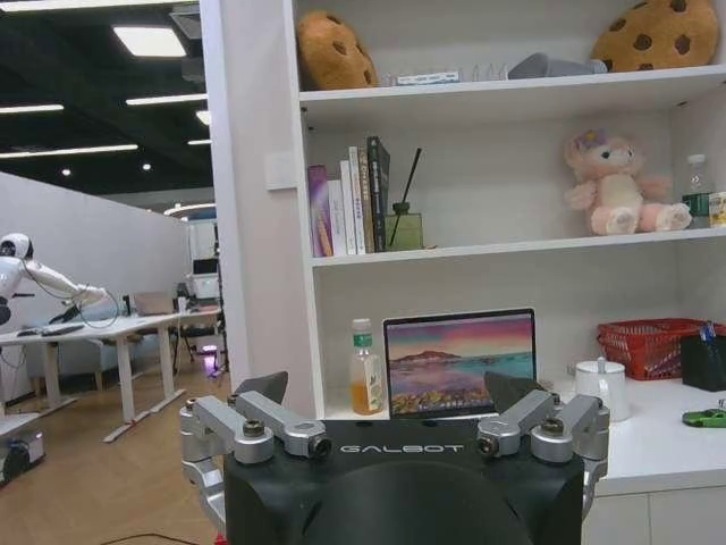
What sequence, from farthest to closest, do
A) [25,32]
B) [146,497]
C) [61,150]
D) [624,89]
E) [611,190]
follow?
[61,150] > [25,32] > [146,497] > [611,190] > [624,89]

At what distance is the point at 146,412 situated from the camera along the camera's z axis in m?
3.465

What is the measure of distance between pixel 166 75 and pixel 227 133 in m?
5.755

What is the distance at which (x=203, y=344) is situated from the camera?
5.893m

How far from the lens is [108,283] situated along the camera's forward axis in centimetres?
524.5

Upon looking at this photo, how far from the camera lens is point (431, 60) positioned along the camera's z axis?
1.161m

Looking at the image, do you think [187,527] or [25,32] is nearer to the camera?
[187,527]

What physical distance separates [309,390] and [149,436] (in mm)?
2398

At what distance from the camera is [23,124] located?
6.423 m

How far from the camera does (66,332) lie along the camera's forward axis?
3.172 m

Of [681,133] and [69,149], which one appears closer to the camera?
[681,133]

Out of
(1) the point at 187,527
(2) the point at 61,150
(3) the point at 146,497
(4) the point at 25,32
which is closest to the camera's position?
(1) the point at 187,527

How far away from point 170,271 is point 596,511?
266.48 inches

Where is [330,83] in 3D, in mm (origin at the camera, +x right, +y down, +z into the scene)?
(-72, -417, 947)

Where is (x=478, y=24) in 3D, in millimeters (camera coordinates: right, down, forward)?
(297, -666, 1156)

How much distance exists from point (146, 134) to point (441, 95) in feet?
22.257

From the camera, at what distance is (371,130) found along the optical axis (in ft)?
3.788

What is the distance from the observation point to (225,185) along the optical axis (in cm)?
116.8

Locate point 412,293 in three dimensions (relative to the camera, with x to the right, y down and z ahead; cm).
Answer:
(12.7, 3.8, 118.9)

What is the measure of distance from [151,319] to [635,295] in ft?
12.504

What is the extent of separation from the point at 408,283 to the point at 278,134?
522 millimetres

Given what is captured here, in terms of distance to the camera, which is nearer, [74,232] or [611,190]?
[611,190]

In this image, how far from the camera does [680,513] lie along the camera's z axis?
630 millimetres
